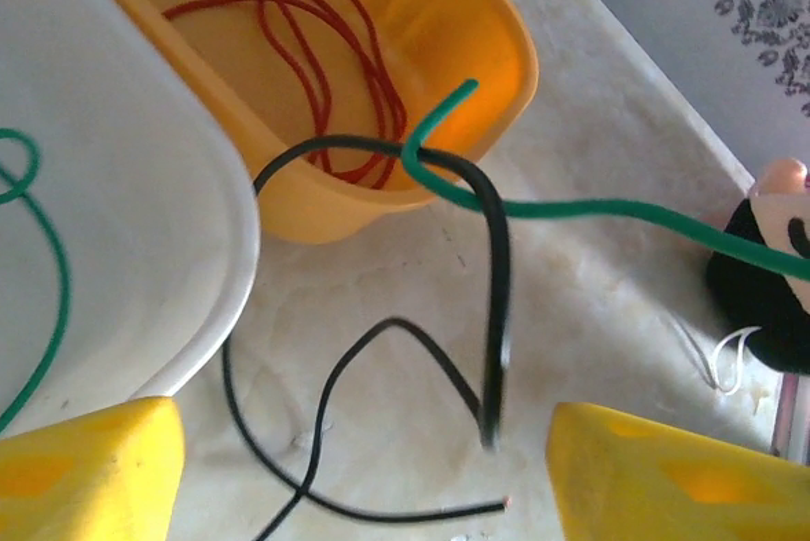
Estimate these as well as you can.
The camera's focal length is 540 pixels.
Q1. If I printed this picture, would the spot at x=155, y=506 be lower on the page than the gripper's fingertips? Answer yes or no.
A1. yes

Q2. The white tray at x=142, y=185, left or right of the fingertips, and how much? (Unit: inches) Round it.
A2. left: 3

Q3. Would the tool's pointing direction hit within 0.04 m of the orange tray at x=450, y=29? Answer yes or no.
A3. no

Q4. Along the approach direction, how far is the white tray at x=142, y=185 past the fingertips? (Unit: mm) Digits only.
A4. 95

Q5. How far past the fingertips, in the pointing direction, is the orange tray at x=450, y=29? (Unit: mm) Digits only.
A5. 218

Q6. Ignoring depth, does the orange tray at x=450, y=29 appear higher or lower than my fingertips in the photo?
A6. higher

